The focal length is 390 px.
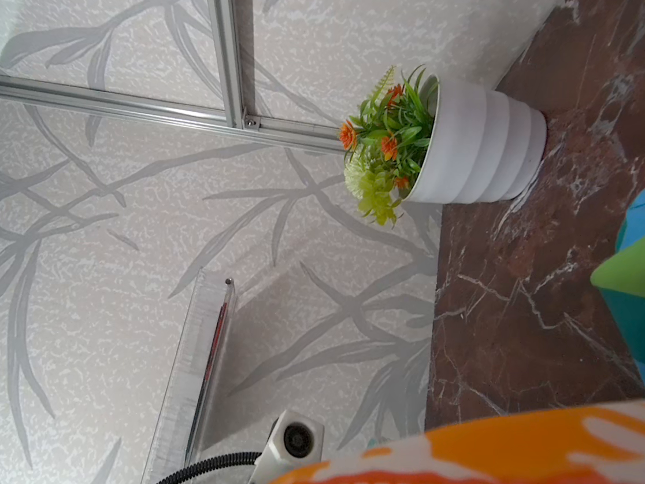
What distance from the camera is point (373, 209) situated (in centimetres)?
46.4

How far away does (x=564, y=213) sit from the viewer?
39.3 cm

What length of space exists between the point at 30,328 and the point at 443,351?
2.263ft

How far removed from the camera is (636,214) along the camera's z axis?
0.932 feet

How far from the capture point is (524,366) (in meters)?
0.395

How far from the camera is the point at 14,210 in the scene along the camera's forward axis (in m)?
0.677

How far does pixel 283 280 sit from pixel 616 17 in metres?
0.504

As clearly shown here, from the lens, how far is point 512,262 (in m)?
0.456

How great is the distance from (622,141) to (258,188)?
538 mm

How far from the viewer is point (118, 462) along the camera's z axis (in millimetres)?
569

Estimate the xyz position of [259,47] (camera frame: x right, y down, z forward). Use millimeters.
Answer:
(-103, -278, 625)

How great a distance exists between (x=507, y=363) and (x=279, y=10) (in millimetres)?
503

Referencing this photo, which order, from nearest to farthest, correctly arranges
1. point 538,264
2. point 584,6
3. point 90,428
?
point 538,264
point 584,6
point 90,428

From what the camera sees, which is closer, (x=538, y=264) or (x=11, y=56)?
(x=538, y=264)

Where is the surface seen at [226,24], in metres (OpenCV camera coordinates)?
(-0.138, -0.280, 0.557)

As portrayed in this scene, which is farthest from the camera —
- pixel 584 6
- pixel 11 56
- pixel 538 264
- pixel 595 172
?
pixel 11 56

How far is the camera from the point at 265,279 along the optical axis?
2.299 ft

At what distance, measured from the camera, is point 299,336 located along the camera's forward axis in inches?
26.62

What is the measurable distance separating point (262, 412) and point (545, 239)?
0.462 m

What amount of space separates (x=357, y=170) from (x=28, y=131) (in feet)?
2.277

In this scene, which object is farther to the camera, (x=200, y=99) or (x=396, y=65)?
(x=200, y=99)

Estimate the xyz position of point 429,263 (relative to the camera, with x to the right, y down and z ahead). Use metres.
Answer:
(0.184, 0.042, 0.745)

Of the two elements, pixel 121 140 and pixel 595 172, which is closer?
pixel 595 172
